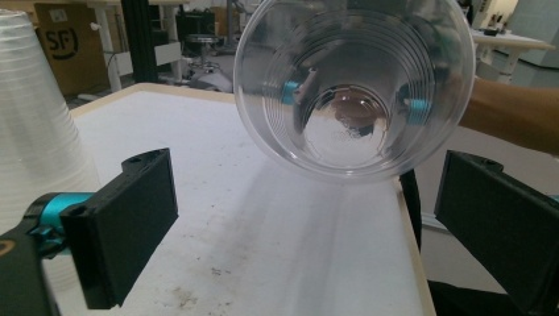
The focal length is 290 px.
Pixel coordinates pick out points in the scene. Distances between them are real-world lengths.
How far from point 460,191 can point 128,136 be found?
17.65 inches

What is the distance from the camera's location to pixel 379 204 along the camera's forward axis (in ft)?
1.091

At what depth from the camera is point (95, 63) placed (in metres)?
2.314

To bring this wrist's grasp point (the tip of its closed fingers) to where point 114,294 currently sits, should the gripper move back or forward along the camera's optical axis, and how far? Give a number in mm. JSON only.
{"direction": "back", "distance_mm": 50}

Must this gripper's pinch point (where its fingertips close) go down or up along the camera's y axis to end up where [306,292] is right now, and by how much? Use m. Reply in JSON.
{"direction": "down", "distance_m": 0.098}

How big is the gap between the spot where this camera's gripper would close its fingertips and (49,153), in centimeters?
16.3

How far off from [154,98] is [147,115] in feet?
0.311

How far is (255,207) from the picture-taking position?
0.310 m

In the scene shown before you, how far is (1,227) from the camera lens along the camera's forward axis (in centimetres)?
17.8

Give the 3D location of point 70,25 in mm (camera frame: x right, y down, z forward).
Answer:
(-1528, -969, 2072)

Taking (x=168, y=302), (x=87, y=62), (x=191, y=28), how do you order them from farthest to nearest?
1. (x=191, y=28)
2. (x=87, y=62)
3. (x=168, y=302)

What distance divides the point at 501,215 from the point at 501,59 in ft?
14.356

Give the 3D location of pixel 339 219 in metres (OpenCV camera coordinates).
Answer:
(0.063, 0.065, 0.303)

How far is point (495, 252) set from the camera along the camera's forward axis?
0.074m

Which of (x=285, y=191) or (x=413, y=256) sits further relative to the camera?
(x=285, y=191)

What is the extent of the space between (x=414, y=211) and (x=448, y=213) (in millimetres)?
258

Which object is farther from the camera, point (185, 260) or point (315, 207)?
point (315, 207)

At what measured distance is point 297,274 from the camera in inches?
9.38

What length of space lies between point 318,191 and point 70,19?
255.2 cm

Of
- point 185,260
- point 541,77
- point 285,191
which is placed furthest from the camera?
point 541,77

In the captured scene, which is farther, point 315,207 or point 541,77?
point 541,77

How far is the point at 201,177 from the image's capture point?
1.159ft

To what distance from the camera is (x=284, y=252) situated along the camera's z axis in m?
0.259

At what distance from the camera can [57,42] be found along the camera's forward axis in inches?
79.40

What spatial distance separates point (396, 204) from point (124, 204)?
322 mm

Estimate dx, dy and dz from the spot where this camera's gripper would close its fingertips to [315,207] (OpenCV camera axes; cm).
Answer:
(3.0, 4.7, 20.4)

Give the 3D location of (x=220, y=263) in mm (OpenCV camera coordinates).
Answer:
(-50, 90, 241)
